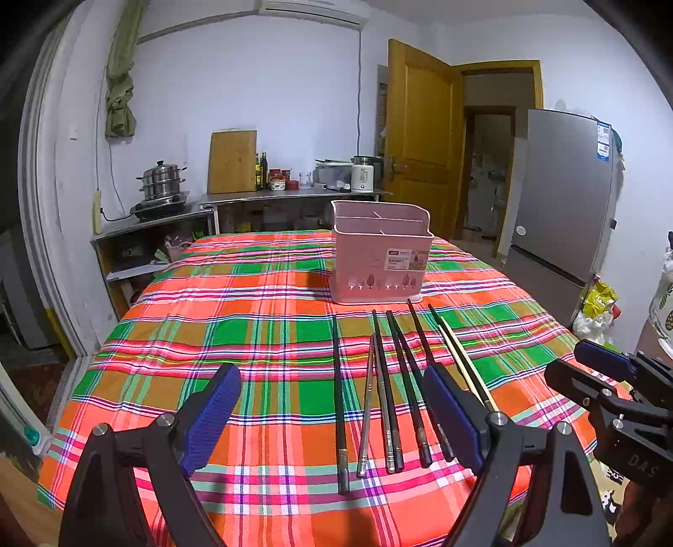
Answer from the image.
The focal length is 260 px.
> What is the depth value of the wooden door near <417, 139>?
About 159.9cm.
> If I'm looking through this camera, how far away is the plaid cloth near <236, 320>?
It's roughly 33.1cm from the lens.
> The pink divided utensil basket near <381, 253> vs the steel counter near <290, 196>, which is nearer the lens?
It's the pink divided utensil basket.
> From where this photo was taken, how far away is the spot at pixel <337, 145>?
The depth is 174.2cm.
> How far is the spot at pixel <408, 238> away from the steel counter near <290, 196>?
Around 115.7cm.
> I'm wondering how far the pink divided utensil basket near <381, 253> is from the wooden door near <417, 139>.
Best guess: 174.3cm.
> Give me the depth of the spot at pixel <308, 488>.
Looks like 15.2cm.
